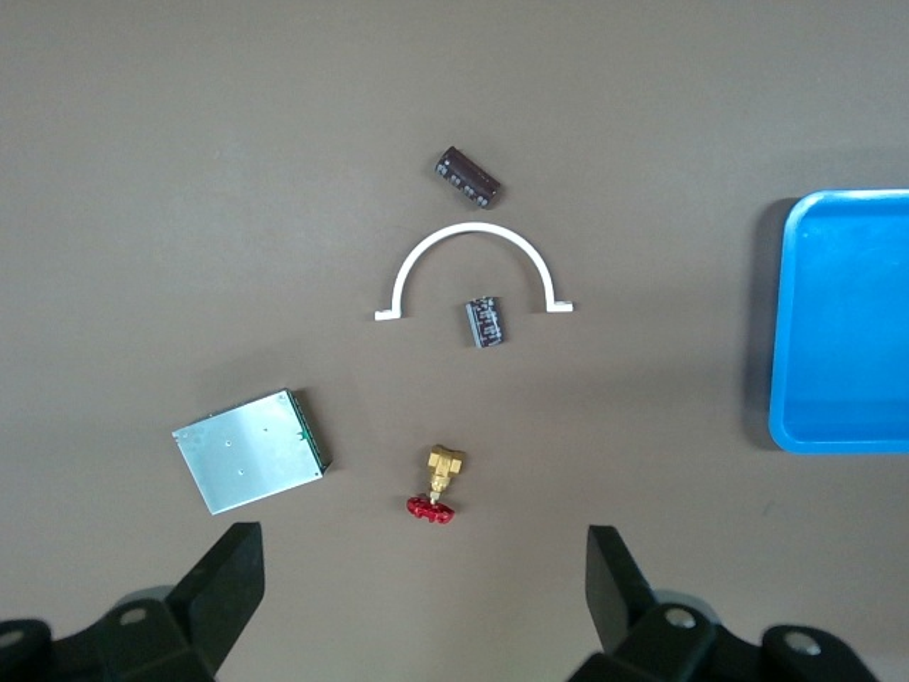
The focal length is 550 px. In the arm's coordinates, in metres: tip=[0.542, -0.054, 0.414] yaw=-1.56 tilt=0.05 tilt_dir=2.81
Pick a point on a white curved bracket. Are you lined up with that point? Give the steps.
White curved bracket: at (554, 306)
Spot straight below the gripper: (456, 353)
Offset right in the image ≈ 0.100 m
Offset up in the image ≈ 0.050 m
Image right, in the arm's axes = (cos(yaw), sin(yaw)) = (cos(-1.56), sin(-1.56)) = (0.011, -1.000)
Image up, in the arm's axes = (-sin(yaw), cos(yaw)) = (1.000, 0.011)
Move = offset right × image right + offset up × image up = 0.100 × (0.011, -1.000) + 0.050 × (1.000, 0.011) = (0.051, -0.099) m
Target = tip + move = (0.542, -0.054) + (0.051, -0.099) = (0.593, -0.153) m
Distance to move = √(0.051² + (-0.099)²) = 0.111 m
Lined up (within 0.02 m)? 0.111 ≥ 0.02, so no
